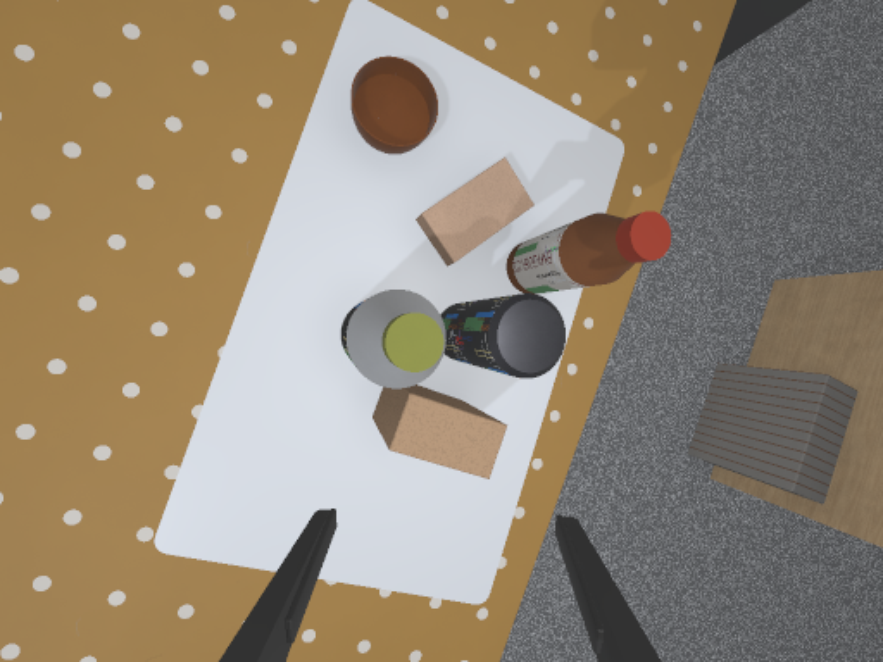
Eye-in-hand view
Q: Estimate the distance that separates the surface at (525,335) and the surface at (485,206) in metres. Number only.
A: 0.156
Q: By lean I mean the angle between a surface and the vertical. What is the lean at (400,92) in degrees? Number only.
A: 90
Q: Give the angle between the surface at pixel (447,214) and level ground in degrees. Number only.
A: 0
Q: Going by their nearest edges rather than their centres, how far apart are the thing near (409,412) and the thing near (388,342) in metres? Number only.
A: 0.006
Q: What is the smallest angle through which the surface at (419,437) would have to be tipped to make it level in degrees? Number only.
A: 0
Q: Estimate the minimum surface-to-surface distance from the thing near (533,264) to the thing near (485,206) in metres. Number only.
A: 0.022
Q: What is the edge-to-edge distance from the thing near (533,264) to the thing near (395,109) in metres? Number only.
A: 0.123
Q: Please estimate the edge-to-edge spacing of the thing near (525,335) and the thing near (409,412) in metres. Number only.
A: 0.032
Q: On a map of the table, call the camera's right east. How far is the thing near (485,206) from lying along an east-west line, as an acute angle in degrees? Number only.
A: 36
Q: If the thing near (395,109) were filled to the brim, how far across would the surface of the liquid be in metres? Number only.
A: 0.069
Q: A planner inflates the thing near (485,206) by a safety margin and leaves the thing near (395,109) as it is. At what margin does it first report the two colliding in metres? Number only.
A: 0.048
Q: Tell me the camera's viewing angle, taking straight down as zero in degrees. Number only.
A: 16
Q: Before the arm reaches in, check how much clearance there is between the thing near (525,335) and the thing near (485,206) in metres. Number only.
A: 0.034
